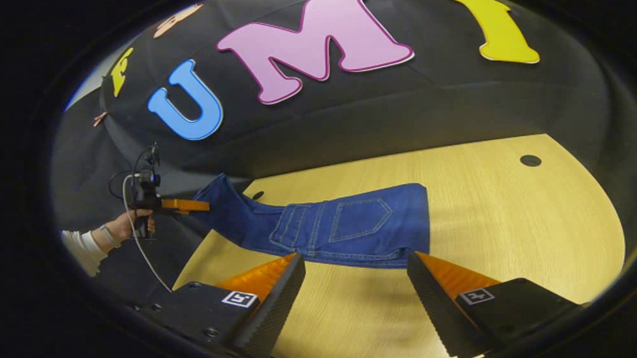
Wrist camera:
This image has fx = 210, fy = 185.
Question: Is the surface at (458, 224) less than 0.1 m from the camera?
a) Yes b) No
Answer: b

Question: Of the surface at (240, 245) and the surface at (421, 82), which lies nearer to the camera?
a) the surface at (421, 82) b) the surface at (240, 245)
Answer: a

Question: Does the surface at (452, 274) lie beyond 0.038 m of the camera?
a) Yes b) No
Answer: a

Question: The surface at (524, 195) — depth?
a) 0.255 m b) 0.106 m c) 0.165 m
Answer: a

Question: Is the surface at (485, 119) at less than 0.2 m from the camera?
a) No b) Yes
Answer: a

